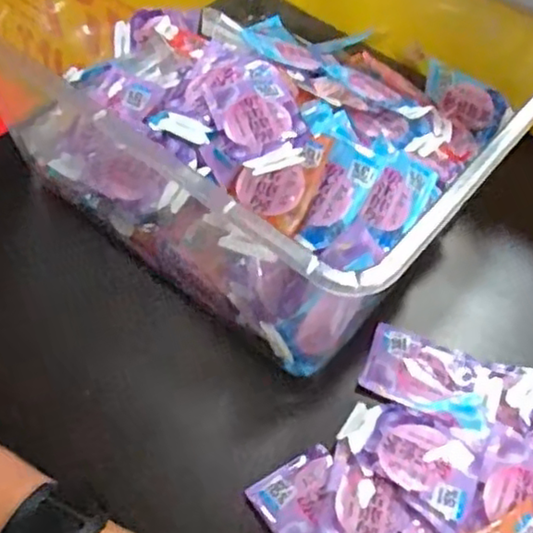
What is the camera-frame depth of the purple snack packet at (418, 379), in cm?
39.4
